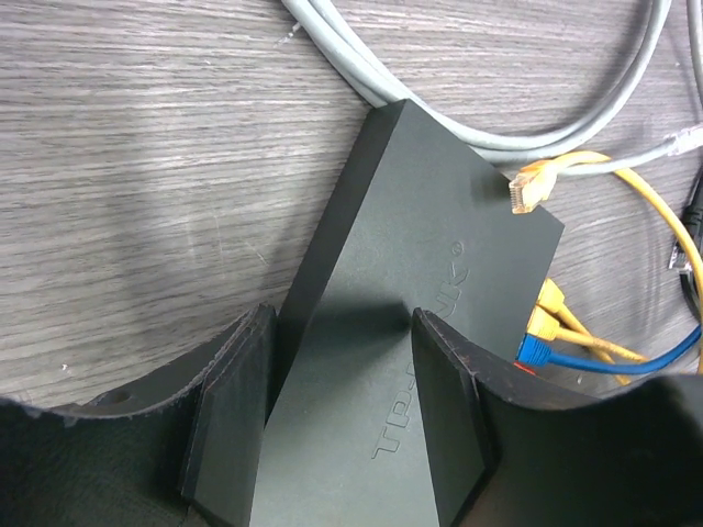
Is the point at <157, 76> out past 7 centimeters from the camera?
Yep
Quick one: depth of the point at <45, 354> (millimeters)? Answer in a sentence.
From where the picture was taken, the point at <45, 354> is about 122 millimeters away.
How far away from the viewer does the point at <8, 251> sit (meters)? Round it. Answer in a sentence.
Measured from the camera, the point at <8, 251> is 0.12 meters away.
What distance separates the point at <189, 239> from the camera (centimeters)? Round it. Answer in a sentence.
Seen from the camera, the point at <189, 239> lies at a depth of 14 centimeters.
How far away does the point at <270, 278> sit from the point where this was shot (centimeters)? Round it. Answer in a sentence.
The point at <270, 278> has a depth from the camera of 15 centimeters.
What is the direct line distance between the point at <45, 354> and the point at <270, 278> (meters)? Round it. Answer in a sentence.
The distance separating the point at <45, 354> and the point at <270, 278> is roughly 0.07 meters.
